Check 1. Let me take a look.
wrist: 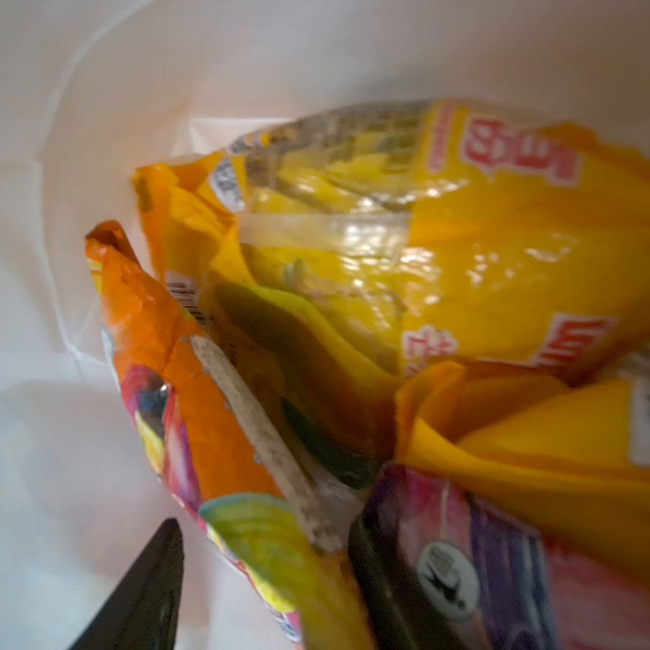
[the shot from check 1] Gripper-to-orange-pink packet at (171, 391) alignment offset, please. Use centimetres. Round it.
left by 2 centimeters, up by 4 centimeters
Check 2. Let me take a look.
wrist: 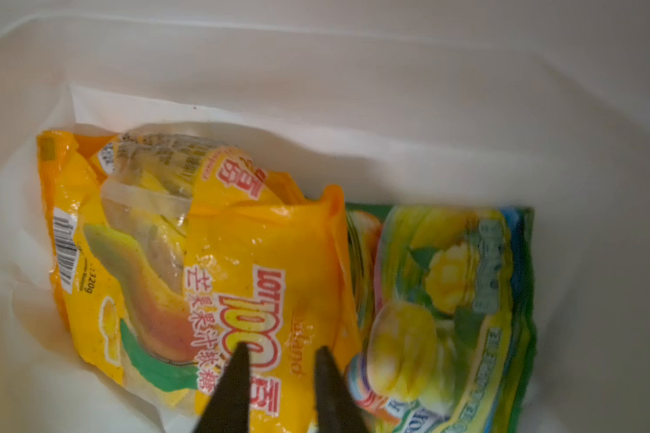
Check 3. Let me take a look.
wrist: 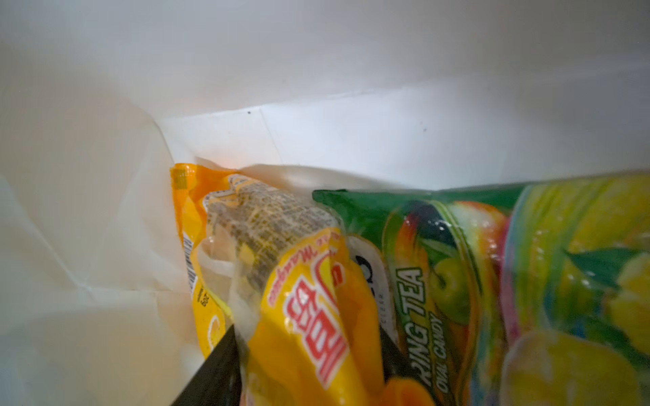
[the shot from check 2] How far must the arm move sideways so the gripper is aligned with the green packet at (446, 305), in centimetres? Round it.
right by 7 centimeters
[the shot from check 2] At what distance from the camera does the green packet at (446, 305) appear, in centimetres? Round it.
13 centimeters
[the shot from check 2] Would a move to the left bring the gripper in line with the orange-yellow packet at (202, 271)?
yes
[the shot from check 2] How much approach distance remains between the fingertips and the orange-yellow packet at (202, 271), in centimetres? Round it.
4 centimeters
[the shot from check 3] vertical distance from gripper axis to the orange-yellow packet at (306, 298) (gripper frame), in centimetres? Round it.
up by 3 centimeters
